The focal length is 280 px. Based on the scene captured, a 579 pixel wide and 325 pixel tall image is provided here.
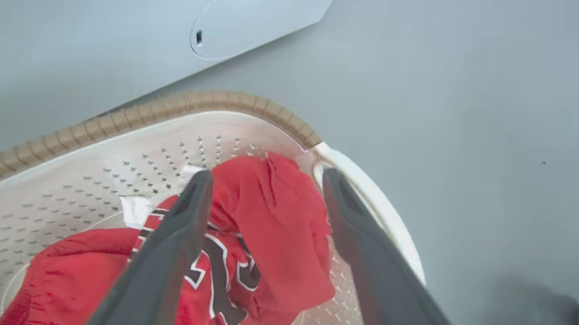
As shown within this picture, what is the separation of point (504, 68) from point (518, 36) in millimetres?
68

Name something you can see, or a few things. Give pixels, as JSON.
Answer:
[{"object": "clothes", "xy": [277, 232]}]

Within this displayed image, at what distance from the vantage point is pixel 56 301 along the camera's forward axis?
15.8 centimetres

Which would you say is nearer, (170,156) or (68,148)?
(68,148)

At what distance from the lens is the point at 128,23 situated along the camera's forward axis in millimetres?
169

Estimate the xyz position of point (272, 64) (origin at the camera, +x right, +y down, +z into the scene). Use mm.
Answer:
(-20, -116, 339)

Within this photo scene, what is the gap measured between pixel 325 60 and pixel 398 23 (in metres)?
0.126

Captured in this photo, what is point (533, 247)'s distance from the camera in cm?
37.9

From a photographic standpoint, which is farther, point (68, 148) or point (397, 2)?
point (397, 2)

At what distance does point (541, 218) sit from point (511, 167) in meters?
0.080

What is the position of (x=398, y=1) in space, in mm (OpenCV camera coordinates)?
(152, -225, 400)

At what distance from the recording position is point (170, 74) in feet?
0.829

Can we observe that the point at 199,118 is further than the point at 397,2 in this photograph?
No

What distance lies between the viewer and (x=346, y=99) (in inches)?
13.99

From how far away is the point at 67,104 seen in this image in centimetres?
21.2

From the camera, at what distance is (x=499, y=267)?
363 millimetres

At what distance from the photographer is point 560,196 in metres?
0.402

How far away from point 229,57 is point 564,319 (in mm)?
532
